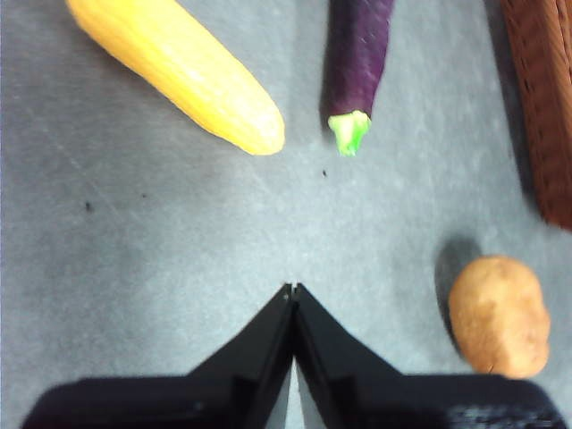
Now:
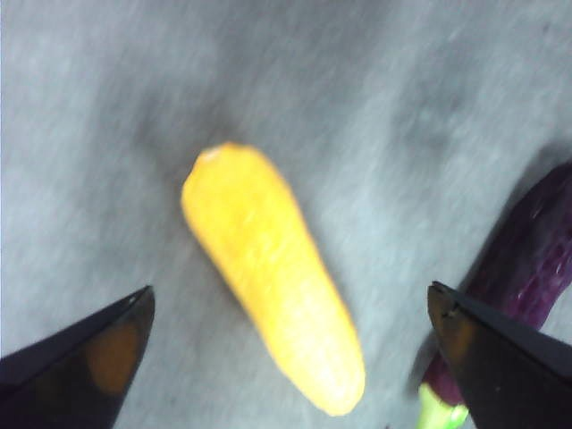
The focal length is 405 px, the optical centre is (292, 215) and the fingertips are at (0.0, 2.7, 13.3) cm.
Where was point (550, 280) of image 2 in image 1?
[375, 4]
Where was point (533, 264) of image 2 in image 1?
out of view
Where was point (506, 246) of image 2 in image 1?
[339, 2]
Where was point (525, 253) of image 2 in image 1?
out of view
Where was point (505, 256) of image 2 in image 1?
[341, 8]
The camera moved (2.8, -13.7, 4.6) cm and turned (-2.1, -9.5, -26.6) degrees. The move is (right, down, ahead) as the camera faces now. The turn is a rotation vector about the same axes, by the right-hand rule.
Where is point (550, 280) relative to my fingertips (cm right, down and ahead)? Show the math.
Match in image 1: (375, 4)
Lens distortion: small
Corrected for the turn = (375, 4) rotated by (2.1, 9.5, 26.6) degrees = (548, 51)
Parallax in y = 51 - 280 = -229 px
Pixels from centre = 51 - 215 = -164 px
Depth = (focal length * move down - pixels from centre * move ahead) / parallax = (405 * (-13.7) - (-164) * 4.6) / (-229) = (-5548.5 - (-754.4)) / (-229) = -4794.1 / (-229) = 20.9 cm
Right of the camera: about 13.1 cm
Down from the camera: about 3.4 cm
Offset = (right, down, depth) - fingertips = (13.1, 3.4, 20.9) - (0.0, 2.7, 13.3) = (13.1, 0.7, 7.6) cm
Is that point where the fingertips would close? no
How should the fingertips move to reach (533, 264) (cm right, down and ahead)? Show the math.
Match in image 1: out of view, so can't triangulate
Depth by eye: about 21.1 cm
Right of the camera: about 12.4 cm
Down from the camera: about 2.5 cm
Offset = (right, down, depth) - fingertips = (12.4, 2.5, 21.1) - (0.0, 2.7, 13.3) = (12.4, -0.2, 7.8) cm
Is that point where the fingertips would close? no
